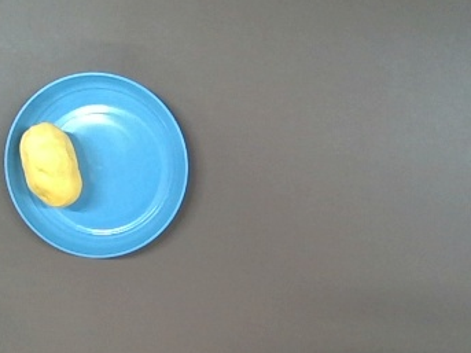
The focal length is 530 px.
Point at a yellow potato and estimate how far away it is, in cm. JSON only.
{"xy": [50, 164], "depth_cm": 54.3}
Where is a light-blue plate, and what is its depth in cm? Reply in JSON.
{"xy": [131, 169], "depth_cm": 59.1}
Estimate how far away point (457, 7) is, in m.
0.561
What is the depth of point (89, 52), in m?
0.576
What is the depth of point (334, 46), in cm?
57.0
